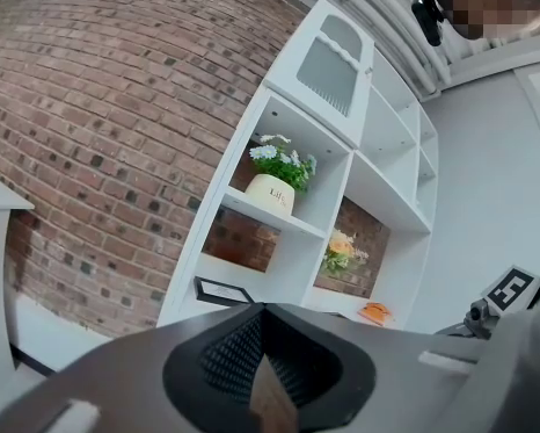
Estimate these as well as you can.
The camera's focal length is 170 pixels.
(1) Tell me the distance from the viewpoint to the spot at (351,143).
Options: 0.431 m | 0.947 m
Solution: 0.431 m
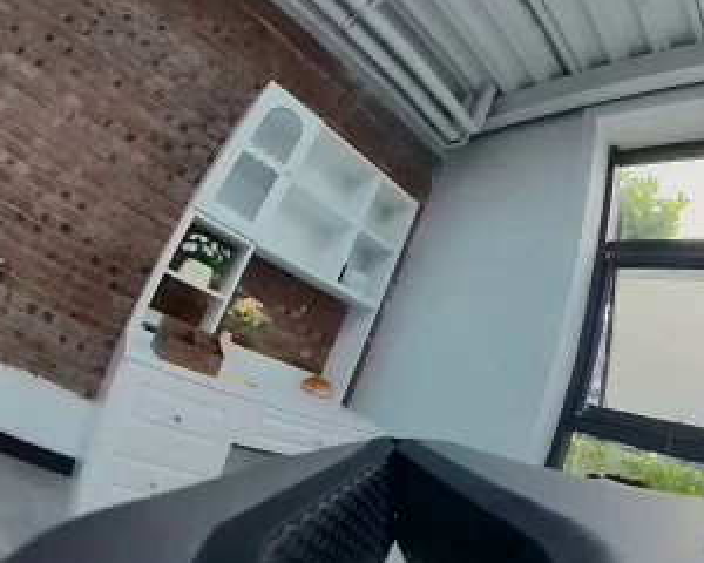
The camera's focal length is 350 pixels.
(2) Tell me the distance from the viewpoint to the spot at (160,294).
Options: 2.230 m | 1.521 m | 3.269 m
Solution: 1.521 m
